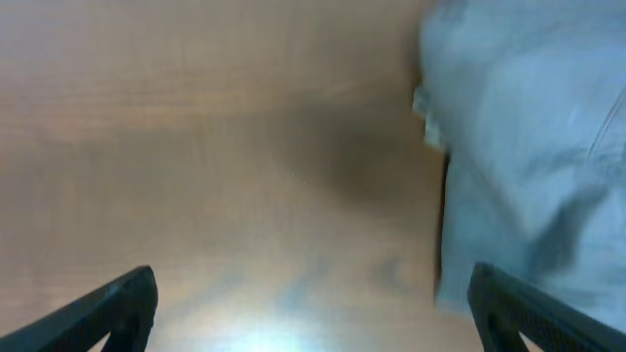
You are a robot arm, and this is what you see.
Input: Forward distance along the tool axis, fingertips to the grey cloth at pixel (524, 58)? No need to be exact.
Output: I'd say 7 inches.
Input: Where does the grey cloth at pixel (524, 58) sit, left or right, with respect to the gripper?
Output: Confirmed: right.
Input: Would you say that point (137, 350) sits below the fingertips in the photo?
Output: Yes.
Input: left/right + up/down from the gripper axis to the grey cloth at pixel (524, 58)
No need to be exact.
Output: Go 7 inches to the right and 2 inches up.
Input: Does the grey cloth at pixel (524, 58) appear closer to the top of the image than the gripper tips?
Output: Yes.
